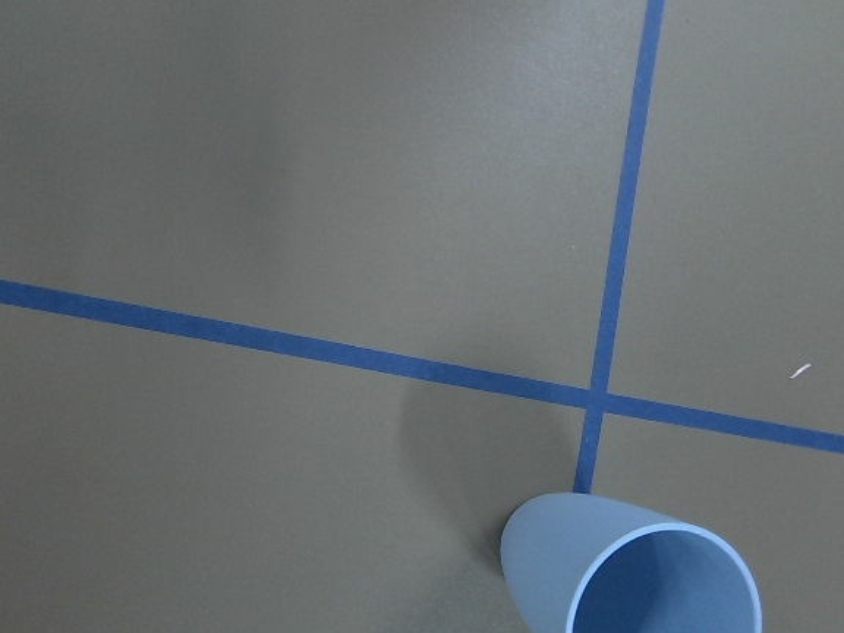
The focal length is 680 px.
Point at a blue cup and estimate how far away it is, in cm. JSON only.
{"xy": [623, 586], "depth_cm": 32.0}
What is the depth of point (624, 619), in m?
0.310
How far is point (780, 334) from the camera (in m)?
0.377
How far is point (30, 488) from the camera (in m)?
0.297
